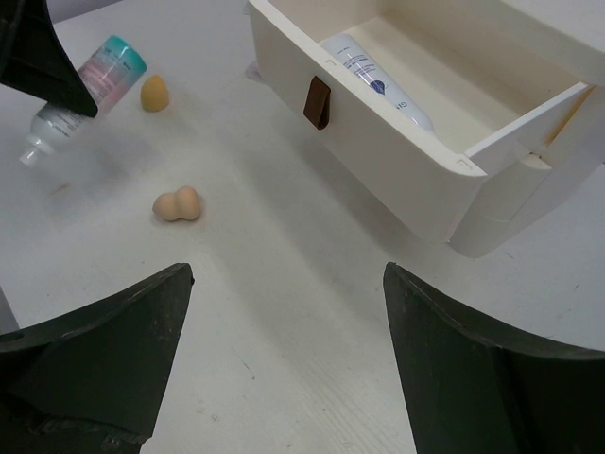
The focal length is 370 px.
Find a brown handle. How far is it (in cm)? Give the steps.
Pixel: (317, 102)
Opposite edges: (314, 124), (324, 83)
Size in pixels = √((324 − 314)² + (124 − 83)²) = 42 px
Physical size ≈ 3.3 cm
Depth = focal length × physical size ÷ size in pixels = 370 × 3.3 ÷ 42 = 29.1 cm
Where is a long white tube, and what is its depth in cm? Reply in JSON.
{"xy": [378, 79], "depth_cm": 28.7}
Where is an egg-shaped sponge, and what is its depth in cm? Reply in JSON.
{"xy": [154, 93], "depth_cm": 54.6}
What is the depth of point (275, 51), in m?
0.318
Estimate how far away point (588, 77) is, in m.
0.242
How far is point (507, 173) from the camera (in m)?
0.317
